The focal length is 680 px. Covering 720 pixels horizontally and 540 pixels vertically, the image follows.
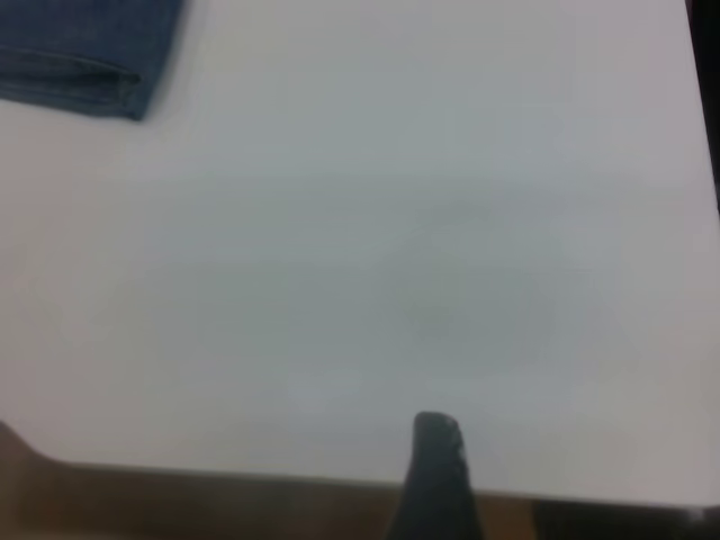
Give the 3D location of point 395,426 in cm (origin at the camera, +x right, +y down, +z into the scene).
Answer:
(2.5, 9.1, 41.1)

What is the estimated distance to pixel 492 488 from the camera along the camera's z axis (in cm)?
39.5

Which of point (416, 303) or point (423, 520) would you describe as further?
point (416, 303)

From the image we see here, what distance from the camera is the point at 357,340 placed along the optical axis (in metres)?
0.433

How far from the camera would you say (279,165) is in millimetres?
488

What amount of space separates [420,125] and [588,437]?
23.9cm

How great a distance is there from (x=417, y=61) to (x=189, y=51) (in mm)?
176

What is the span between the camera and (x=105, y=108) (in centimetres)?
50.2

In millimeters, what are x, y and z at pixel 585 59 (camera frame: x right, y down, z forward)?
(170, -160, 508)

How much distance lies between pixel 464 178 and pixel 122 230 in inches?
9.39

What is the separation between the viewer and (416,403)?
1.364ft

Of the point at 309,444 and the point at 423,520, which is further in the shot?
the point at 309,444

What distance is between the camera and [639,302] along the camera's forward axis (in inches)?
17.05

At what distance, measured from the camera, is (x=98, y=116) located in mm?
511

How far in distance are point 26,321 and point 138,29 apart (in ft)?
0.751

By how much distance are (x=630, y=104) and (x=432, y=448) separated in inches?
17.73

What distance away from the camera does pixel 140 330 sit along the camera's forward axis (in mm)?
444

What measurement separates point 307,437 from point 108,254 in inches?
7.32

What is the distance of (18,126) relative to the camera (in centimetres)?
51.3

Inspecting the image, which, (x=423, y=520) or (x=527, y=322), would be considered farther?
(x=527, y=322)

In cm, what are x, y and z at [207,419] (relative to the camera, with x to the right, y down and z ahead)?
(-8.9, 8.7, 41.9)
